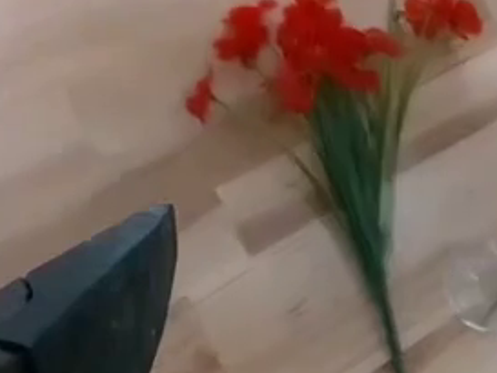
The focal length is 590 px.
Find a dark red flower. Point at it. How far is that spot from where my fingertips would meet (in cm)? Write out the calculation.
Where the fingertips would meet: pixel (353, 238), depth ≈ 11.0 cm
Dark red flower: pixel (244, 39), depth ≈ 35.9 cm
Ahead = object depth - fingertip depth = 35.9 - 11.0 = 24.9 cm
Right of the fingertips ≈ -4.3 cm
Down from the fingertips ≈ -7.8 cm
Straight-line distance = √(ahead² + right² + down²) = √(24.9² + (-4.3)² + (-7.8)²) = 26.4 cm
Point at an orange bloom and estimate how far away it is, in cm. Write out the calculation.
Position in the image: (437, 11)
Edges: (404, 12), (475, 8)
Size in the image = √((475 - 404)² + (12 - 8)²) = 71 px
True size ≈ 4.6 cm
Depth = focal length · true size / size in the image = 590 · 4.6 / 71 = 38.2 cm
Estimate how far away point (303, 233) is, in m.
0.35
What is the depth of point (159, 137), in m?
0.34
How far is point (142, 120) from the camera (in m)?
0.34
